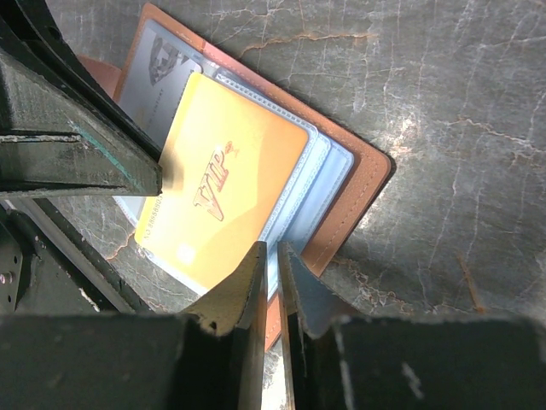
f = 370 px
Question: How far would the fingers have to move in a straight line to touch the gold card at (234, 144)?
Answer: About 4.5 centimetres

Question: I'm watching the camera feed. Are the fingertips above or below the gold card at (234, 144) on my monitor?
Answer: Below

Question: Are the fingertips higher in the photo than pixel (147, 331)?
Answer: Yes

